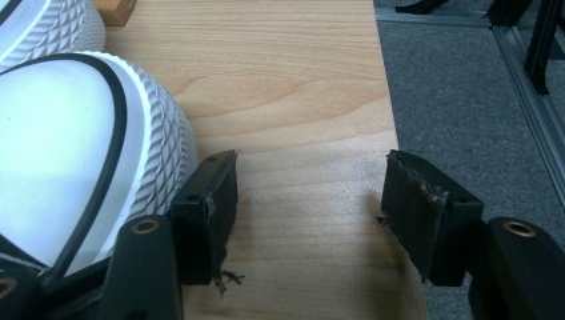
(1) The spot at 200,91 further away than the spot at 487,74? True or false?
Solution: false
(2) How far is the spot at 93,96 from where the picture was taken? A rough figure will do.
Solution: It's roughly 0.08 meters from the lens.
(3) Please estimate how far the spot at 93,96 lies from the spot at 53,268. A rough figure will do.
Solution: approx 0.04 meters
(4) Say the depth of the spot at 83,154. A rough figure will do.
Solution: Roughly 0.07 meters.
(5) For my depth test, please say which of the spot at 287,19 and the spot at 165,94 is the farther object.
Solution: The spot at 287,19 is farther.
